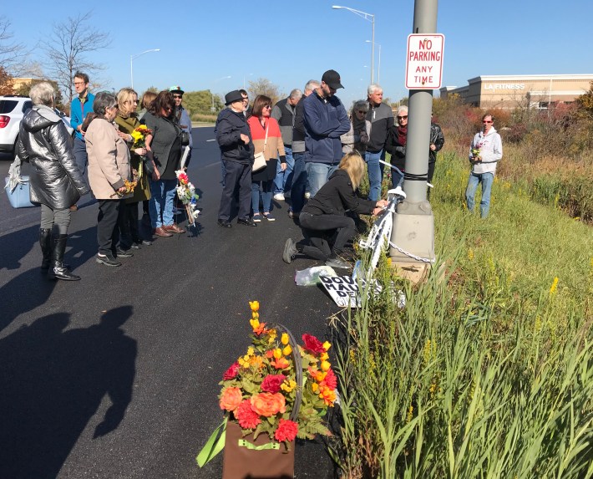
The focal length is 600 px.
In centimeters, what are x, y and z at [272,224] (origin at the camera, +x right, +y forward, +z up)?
(-39, 972, 24)

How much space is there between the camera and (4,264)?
6.91 m

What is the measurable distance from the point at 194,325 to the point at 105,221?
2.37 m

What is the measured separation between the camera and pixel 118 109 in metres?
7.28

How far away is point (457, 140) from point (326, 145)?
18.9 m

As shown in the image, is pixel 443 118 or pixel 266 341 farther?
pixel 443 118

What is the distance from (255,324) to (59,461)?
4.39ft

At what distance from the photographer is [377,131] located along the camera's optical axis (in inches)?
392

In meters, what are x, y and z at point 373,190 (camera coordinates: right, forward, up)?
(1.33, 10.28, 0.85)

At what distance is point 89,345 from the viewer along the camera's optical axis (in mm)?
4734

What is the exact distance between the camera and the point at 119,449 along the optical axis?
11.0 ft

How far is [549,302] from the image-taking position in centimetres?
425

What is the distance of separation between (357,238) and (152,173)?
301 centimetres

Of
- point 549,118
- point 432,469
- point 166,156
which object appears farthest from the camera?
point 549,118

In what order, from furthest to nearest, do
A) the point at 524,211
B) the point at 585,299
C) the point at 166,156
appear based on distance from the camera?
the point at 524,211 > the point at 166,156 > the point at 585,299

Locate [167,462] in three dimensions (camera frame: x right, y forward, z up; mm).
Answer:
(-704, 3260, -1217)

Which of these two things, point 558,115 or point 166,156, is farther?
point 558,115

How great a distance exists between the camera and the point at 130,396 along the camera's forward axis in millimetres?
3949

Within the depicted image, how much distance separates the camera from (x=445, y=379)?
2971 mm

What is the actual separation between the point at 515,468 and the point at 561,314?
3.18m

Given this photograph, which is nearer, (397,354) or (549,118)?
(397,354)

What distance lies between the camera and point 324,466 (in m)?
3.26

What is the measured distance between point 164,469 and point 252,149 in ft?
22.3
